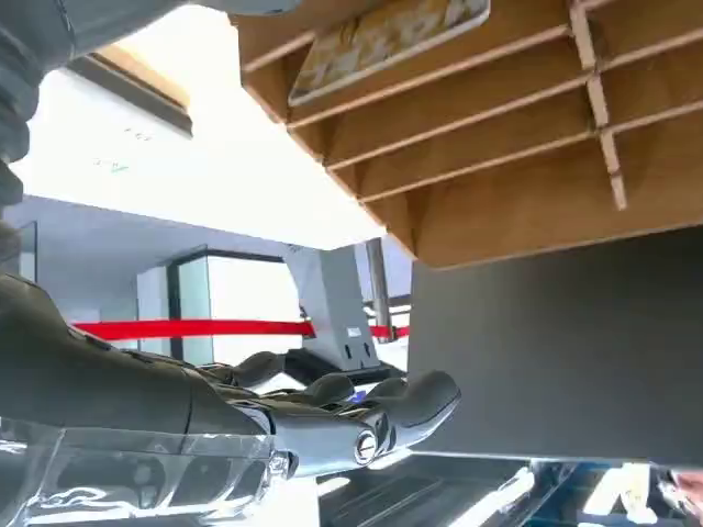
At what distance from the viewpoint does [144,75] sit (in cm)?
28.3

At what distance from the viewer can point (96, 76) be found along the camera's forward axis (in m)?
0.253

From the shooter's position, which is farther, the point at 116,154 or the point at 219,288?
the point at 219,288

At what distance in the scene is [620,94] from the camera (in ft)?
0.548

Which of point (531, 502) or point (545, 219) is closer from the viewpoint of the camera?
point (545, 219)

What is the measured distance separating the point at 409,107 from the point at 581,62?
0.060 m

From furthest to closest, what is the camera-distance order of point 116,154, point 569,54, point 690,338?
point 116,154 > point 690,338 > point 569,54

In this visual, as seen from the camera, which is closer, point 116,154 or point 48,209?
point 116,154

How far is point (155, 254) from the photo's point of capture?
10.973ft

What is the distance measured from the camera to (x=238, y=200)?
0.504m

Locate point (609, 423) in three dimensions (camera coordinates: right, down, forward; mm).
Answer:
(123, 77, 229)

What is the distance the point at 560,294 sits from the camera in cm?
25.9

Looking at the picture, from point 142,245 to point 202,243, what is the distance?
38.7cm

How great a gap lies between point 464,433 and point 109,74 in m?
0.283

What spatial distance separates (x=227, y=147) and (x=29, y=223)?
104.44 inches

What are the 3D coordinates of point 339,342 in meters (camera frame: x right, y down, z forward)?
(-0.038, 0.253, 1.527)

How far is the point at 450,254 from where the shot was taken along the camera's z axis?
0.244 metres

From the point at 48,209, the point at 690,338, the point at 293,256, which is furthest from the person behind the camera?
the point at 48,209

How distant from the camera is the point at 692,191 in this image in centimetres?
19.6

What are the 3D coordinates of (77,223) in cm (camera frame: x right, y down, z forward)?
(-151.4, -22.2, 257.4)

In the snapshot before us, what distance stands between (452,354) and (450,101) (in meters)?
0.161

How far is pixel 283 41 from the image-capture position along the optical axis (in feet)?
0.496

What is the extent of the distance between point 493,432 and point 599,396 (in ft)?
0.185
